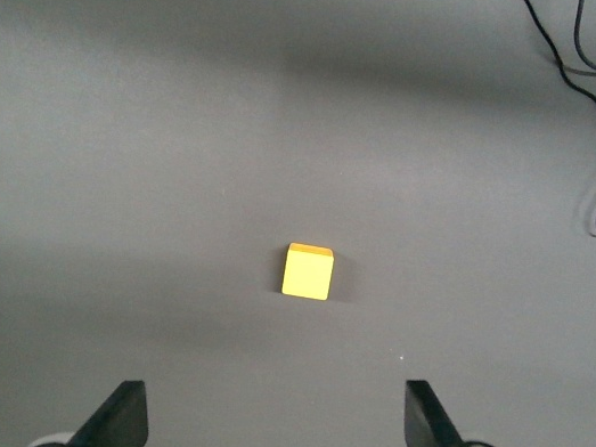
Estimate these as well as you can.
distance from camera to point (497, 80) (millimeters): 502
depth of point (377, 95) (millimeters): 506
range to point (513, 268) (millimeters): 525
point (384, 245) depth from viewpoint (millimeters): 525
